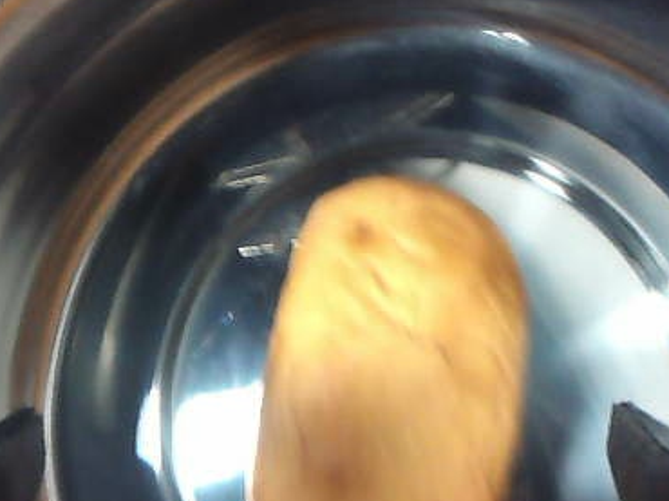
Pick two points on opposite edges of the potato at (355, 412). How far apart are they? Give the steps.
True size ~ 4.8 cm
Endpoints: (263, 398), (519, 437)
Size in pixels = sqrt((519 - 263)**2 + (437 - 398)**2) = 259 px
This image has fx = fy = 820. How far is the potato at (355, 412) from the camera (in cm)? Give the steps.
Depth = focal length * true size / size in pixels = 820 * 4.8 / 259 = 15.2 cm
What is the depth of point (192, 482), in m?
0.21
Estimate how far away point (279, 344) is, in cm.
15.5
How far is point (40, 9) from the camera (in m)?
0.15
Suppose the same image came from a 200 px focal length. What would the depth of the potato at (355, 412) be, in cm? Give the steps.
Depth = focal length * true size / size in pixels = 200 * 4.8 / 259 = 3.7 cm
